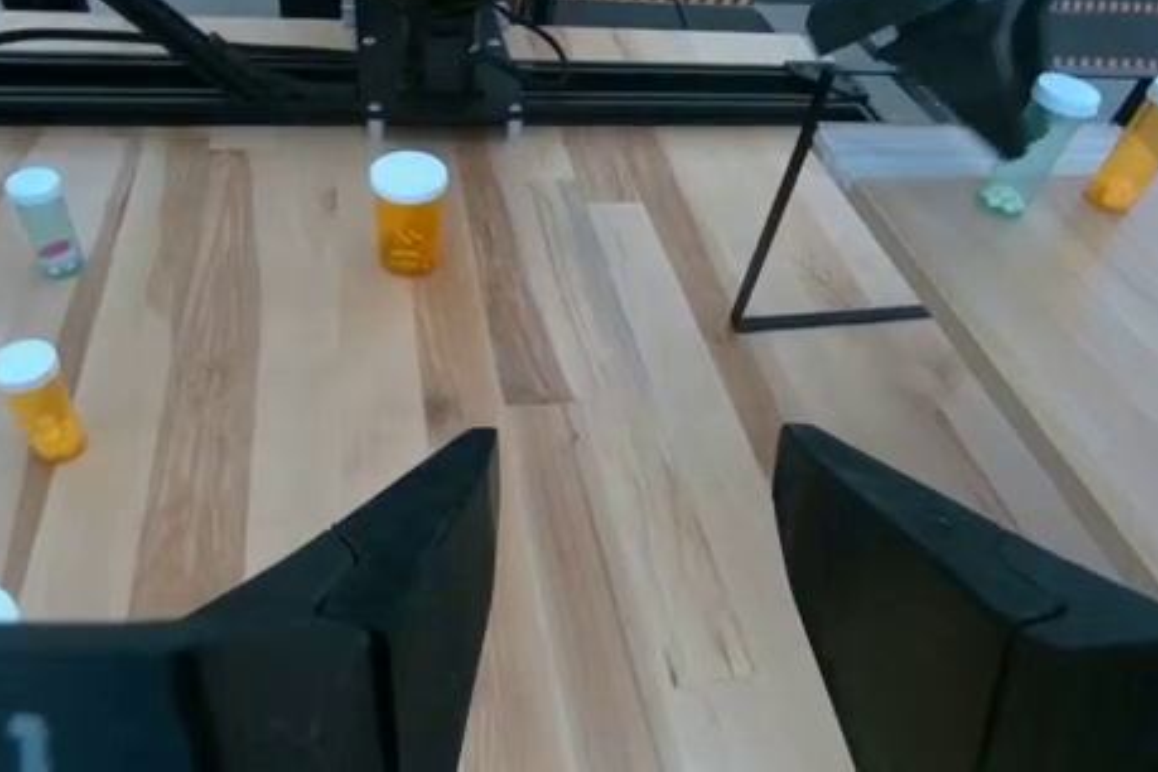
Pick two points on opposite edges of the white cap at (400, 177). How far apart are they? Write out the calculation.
Real span ≈ 4.6 cm
Edge pixels: (369, 177), (447, 177)
Span in pixels = 447 - 369 = 78 px
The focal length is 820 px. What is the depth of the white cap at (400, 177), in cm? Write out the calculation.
Depth = focal length × real span / span in pixels = 820 × 4.6 / 78 = 48.4 cm
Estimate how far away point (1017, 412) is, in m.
0.298
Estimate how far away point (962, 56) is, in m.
0.340
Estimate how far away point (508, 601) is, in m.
0.373
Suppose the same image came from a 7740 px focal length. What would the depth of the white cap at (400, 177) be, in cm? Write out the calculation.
Depth = focal length × real span / span in pixels = 7740 × 4.6 / 78 = 456.5 cm
